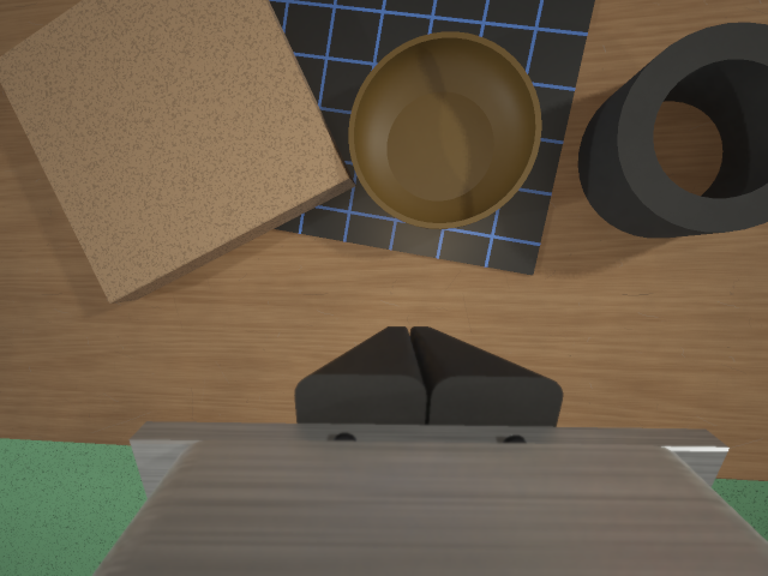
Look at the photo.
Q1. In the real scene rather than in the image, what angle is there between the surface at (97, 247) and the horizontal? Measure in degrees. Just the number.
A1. 0

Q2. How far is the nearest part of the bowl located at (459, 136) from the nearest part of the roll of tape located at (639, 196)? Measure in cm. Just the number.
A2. 3.9

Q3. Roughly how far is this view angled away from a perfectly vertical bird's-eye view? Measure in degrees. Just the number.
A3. 8

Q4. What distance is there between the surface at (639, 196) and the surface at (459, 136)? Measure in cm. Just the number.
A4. 12.0

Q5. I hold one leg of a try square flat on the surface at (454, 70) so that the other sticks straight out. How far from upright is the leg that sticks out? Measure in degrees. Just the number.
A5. 40

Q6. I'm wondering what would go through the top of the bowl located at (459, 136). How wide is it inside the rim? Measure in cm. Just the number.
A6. 11.7

